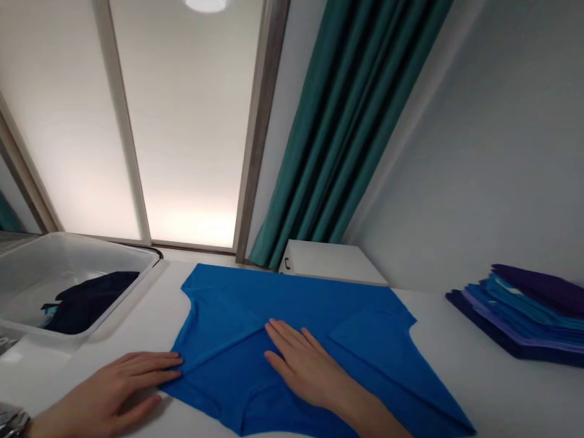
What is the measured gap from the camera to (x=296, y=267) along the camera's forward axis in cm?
121.4

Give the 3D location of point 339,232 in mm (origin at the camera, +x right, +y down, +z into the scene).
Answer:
(270, 112, 1522)

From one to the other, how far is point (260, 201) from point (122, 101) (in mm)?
1094

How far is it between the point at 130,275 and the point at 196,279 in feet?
0.641

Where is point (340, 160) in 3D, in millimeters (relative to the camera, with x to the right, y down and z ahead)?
(213, -372, 1263)

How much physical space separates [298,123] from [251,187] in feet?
1.620

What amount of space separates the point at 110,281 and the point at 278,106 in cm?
122.0

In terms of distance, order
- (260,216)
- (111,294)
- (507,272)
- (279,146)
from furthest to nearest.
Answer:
1. (260,216)
2. (279,146)
3. (507,272)
4. (111,294)

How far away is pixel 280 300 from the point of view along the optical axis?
496 mm

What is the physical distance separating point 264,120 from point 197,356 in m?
1.317

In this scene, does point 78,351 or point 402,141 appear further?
point 402,141

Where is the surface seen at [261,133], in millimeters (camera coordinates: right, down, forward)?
(-172, -598, 1268)

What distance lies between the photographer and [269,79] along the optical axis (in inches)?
44.77

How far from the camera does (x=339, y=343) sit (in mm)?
425

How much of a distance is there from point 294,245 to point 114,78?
62.13 inches

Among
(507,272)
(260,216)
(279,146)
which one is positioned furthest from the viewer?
(260,216)

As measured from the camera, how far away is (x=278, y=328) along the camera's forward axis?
0.391 metres

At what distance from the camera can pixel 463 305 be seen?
0.650 m

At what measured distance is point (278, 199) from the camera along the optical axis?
1.363 m

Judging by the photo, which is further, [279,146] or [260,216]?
[260,216]

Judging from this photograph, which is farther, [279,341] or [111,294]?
[111,294]

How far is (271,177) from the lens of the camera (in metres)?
1.324

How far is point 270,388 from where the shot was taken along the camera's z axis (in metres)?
0.306
